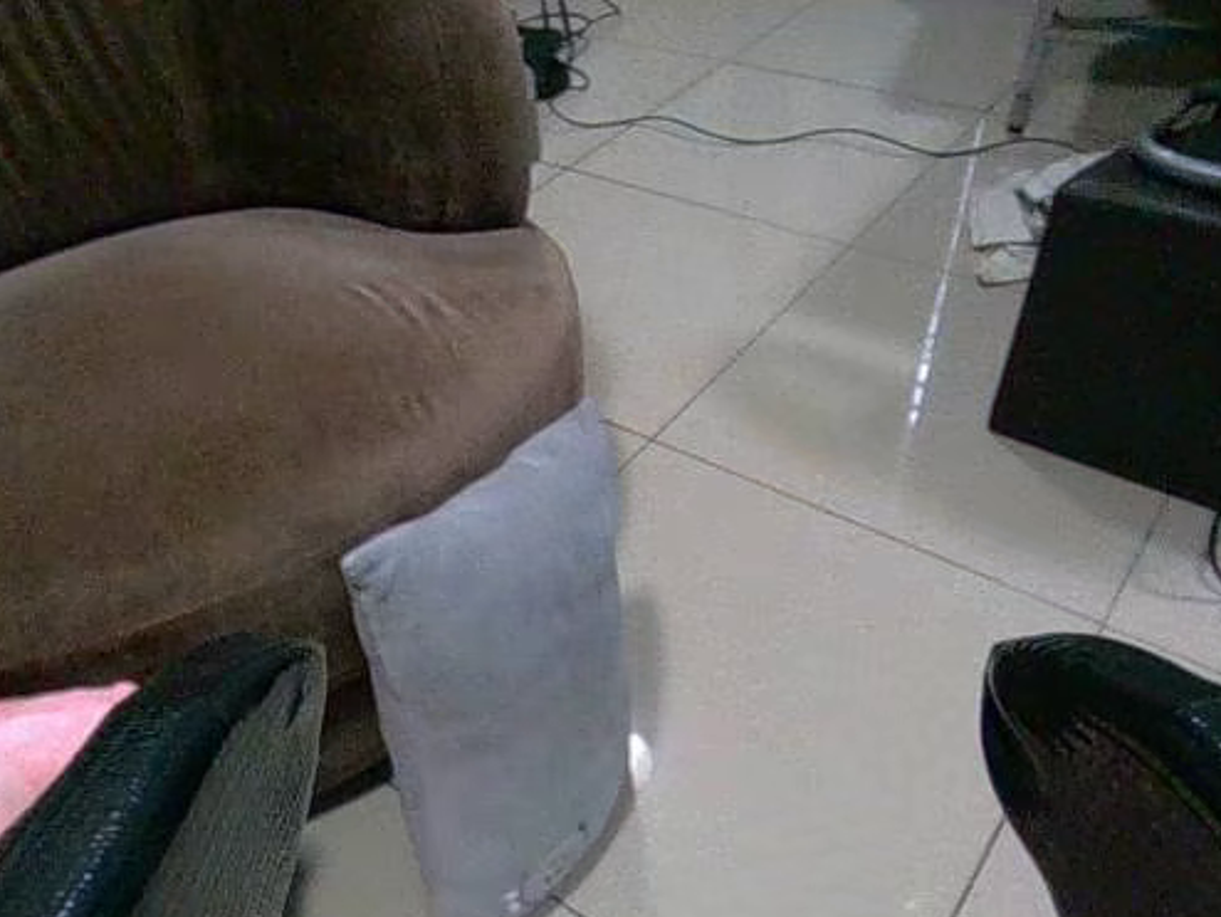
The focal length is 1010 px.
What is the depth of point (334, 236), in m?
0.915
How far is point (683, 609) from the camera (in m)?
1.048
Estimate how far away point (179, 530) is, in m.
0.659
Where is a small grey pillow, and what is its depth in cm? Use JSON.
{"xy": [488, 604], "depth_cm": 63.4}
